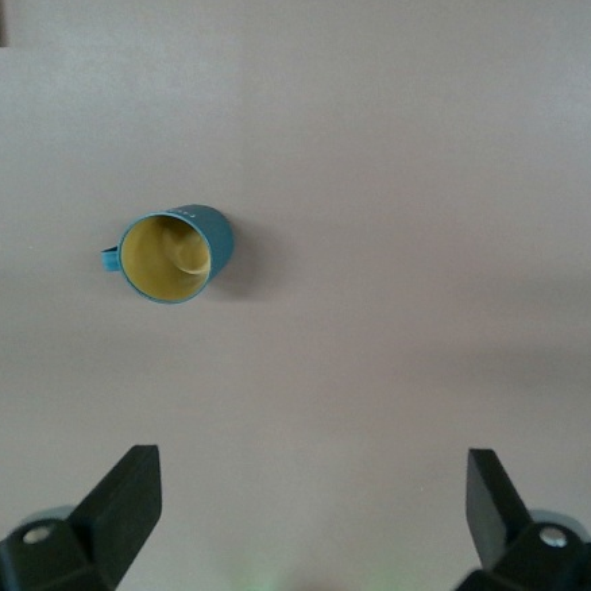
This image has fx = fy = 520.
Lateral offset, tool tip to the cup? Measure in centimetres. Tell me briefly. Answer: Approximately 17.6 cm to the left.
